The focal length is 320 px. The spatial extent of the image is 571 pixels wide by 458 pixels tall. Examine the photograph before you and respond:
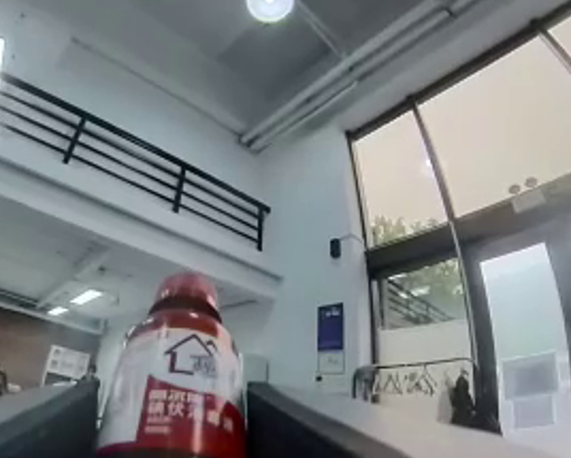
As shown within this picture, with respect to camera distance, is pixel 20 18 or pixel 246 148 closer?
pixel 20 18

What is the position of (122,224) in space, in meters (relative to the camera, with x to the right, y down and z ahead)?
(-1.427, -0.036, 2.597)

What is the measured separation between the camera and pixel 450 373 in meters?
2.380

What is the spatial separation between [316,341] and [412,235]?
141.0 cm

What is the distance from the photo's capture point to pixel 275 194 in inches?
180.20

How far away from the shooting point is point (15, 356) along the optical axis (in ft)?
16.040

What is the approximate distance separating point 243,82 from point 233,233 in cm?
267.6

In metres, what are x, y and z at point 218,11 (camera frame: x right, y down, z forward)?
(-0.755, -3.069, 3.985)

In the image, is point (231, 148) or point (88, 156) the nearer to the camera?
point (88, 156)

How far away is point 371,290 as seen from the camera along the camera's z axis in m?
3.425

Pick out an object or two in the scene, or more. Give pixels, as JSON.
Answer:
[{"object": "bottle", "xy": [171, 416]}]

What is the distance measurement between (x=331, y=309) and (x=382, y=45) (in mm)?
3019

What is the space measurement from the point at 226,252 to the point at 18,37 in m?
4.037

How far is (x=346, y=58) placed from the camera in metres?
3.790

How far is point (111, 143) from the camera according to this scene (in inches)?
114.36

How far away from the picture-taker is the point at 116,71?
3497 mm

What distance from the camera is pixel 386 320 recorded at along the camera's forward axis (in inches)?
127.11
